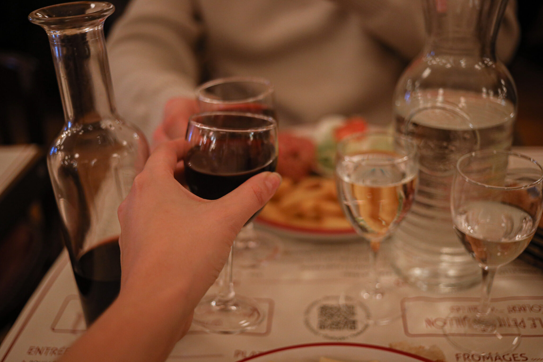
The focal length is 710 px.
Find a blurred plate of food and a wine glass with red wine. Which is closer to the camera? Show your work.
Blurred plate of food: pixel (310, 182), depth ~ 66.6 cm
Wine glass with red wine: pixel (219, 177), depth ~ 45.2 cm
Comparison: 45.2 < 66.6
Closer to the camera: wine glass with red wine
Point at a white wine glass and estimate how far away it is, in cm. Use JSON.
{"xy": [376, 203], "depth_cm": 48.2}
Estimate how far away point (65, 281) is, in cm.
54.5
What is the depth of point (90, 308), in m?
0.482
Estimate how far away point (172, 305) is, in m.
0.374
